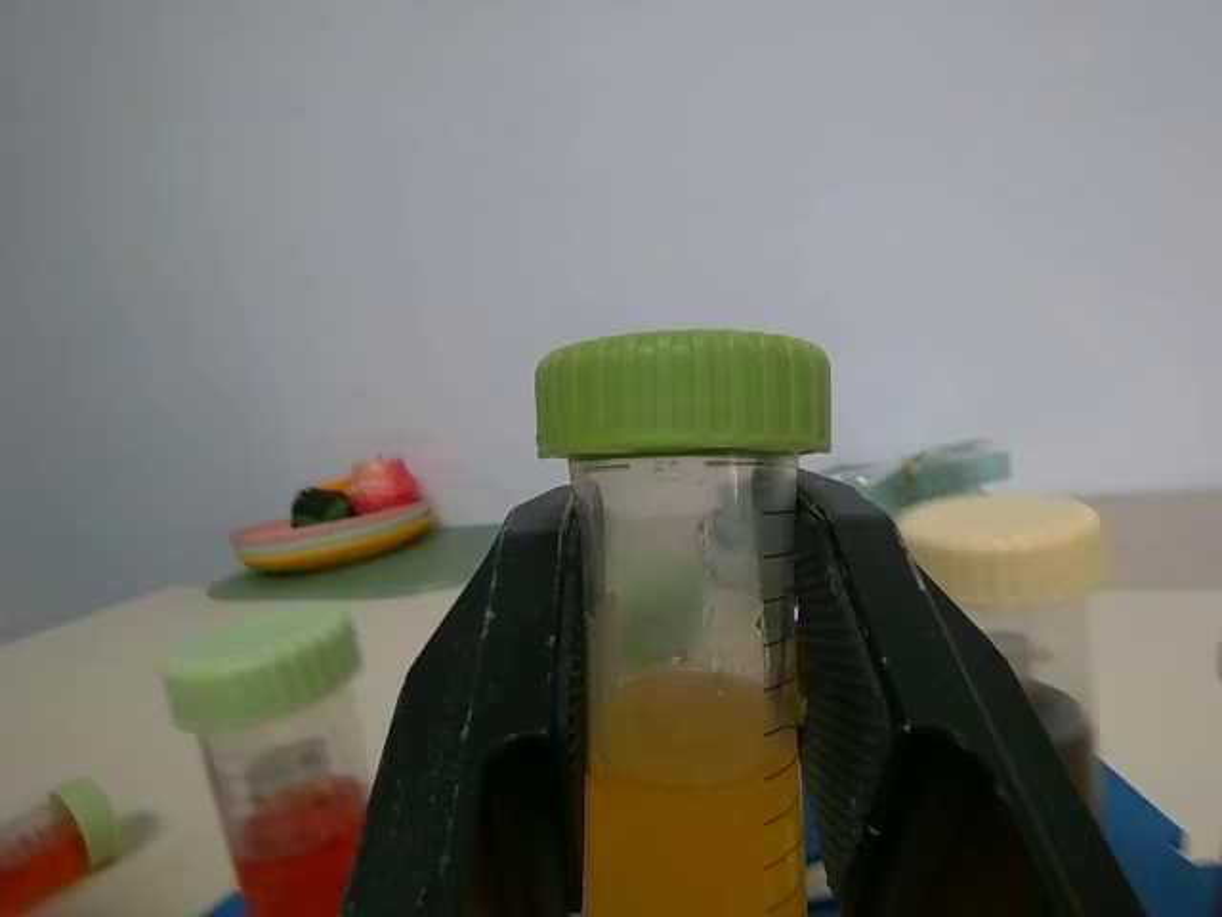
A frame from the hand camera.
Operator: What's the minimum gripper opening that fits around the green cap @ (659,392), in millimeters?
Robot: Around 13 mm
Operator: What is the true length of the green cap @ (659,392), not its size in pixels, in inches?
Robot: Around 1.3 in
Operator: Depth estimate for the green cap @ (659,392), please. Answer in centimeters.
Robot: Around 7.9 cm
